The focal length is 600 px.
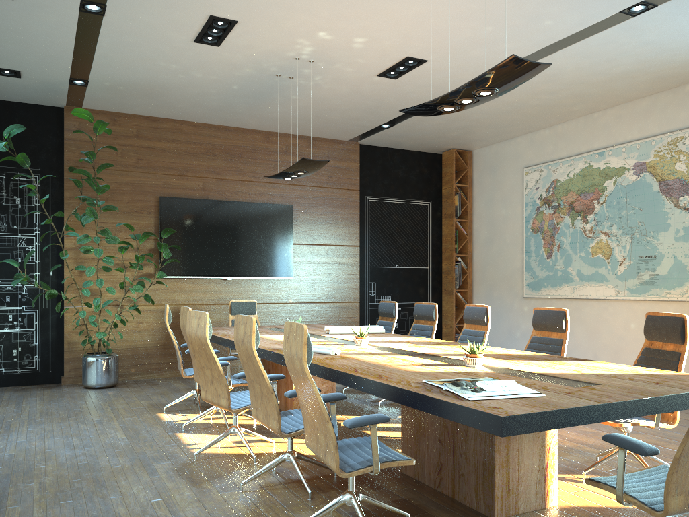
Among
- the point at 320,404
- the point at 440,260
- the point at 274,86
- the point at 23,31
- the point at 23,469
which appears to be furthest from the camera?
the point at 440,260

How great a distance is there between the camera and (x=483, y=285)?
1035cm

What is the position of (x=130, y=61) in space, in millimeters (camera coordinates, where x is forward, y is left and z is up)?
(6386, 2296, 2404)

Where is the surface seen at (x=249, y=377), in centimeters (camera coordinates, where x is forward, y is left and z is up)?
(396, 63, -61)

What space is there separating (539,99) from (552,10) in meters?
2.60

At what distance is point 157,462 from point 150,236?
4.68 meters

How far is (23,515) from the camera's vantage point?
341 cm

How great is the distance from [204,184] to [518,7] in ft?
17.0

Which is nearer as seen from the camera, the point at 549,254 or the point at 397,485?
the point at 397,485

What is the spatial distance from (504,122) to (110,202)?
5.74 meters

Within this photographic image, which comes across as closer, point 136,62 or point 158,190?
point 136,62

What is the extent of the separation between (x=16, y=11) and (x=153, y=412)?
3.94 meters

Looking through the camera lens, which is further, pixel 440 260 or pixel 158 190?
pixel 440 260

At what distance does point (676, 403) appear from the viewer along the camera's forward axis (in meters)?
2.83

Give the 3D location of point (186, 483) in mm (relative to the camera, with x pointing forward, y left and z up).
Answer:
(3951, 1050, -1309)

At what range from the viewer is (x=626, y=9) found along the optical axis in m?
5.17

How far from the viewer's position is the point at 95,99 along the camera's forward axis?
303 inches

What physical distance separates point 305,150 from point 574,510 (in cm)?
725

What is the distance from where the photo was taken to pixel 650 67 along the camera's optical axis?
6563 mm

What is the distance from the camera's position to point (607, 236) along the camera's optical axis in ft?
26.4

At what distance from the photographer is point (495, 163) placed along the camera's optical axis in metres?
10.1

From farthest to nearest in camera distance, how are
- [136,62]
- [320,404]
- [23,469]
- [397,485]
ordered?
[136,62] > [23,469] > [397,485] > [320,404]

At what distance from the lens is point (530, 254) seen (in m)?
9.33
